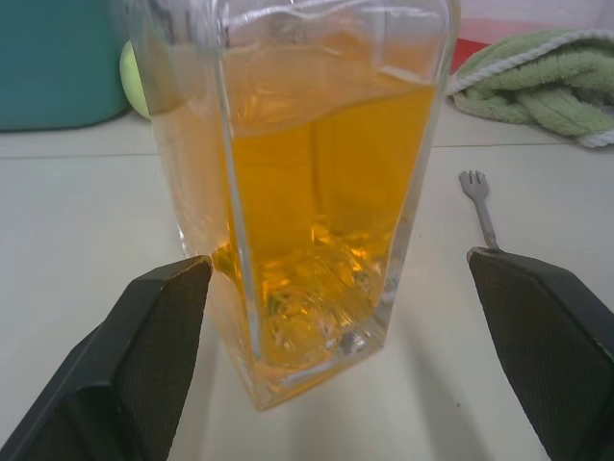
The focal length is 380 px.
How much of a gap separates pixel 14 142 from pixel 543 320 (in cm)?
34.0

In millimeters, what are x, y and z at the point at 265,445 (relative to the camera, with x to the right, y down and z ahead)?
(-12, 64, 113)

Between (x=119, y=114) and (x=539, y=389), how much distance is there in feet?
1.096

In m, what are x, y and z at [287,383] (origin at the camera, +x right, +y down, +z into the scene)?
(-0.006, 0.050, 0.126)

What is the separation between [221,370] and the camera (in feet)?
0.430

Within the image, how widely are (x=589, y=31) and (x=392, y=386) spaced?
0.287 metres

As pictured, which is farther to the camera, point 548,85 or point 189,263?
point 548,85

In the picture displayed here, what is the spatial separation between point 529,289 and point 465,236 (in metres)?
0.123

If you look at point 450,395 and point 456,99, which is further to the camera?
point 456,99

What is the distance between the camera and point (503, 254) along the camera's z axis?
0.091 metres

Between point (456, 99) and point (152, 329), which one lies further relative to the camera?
point (456, 99)

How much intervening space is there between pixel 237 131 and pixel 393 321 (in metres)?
0.101

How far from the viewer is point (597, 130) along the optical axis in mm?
262

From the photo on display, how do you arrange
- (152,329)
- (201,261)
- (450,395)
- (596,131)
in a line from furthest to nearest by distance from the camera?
(596,131), (450,395), (201,261), (152,329)

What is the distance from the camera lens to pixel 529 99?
291 mm

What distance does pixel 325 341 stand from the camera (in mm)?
135

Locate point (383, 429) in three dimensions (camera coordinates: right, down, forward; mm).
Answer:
(24, 62, 118)

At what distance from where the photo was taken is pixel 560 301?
6.6 cm

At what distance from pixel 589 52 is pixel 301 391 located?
0.302 m

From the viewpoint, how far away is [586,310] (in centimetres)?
6.4

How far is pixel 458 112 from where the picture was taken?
33.1 cm

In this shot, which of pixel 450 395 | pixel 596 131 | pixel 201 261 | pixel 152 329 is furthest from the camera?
pixel 596 131

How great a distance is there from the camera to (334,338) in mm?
136
